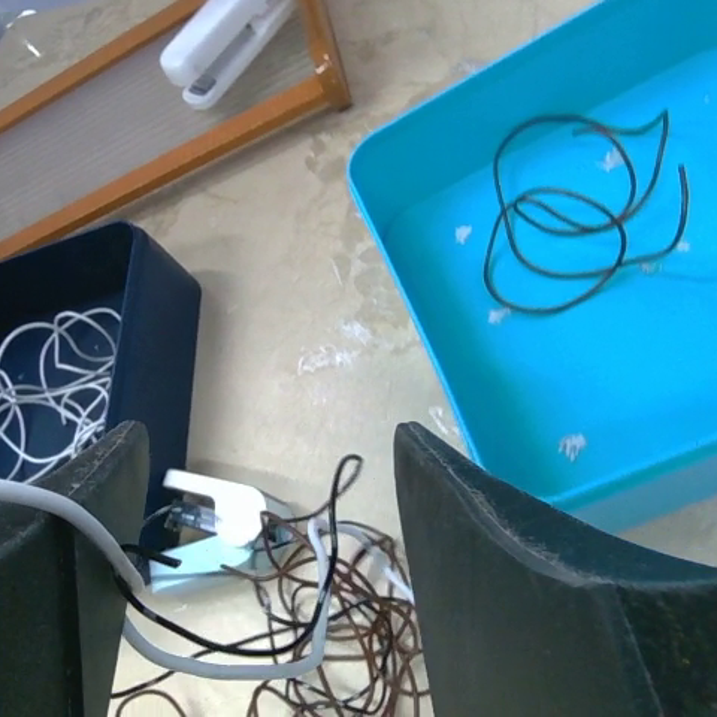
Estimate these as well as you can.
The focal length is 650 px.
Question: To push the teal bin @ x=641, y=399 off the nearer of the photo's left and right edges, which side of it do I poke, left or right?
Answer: left

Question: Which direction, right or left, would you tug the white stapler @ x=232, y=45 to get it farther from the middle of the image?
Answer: left

